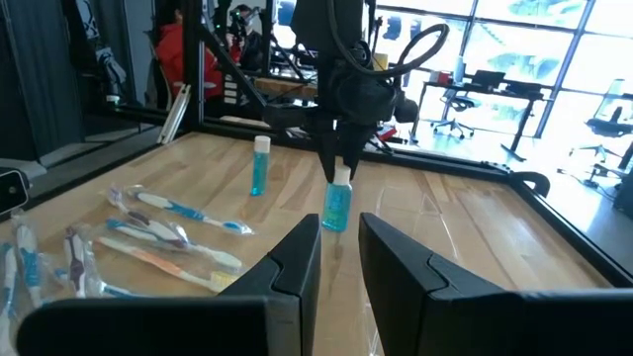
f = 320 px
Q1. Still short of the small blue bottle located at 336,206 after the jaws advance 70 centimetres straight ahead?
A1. Nope

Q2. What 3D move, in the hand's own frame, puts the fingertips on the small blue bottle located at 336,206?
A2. Right 1.8 centimetres; down 13.0 centimetres; forward 28.6 centimetres

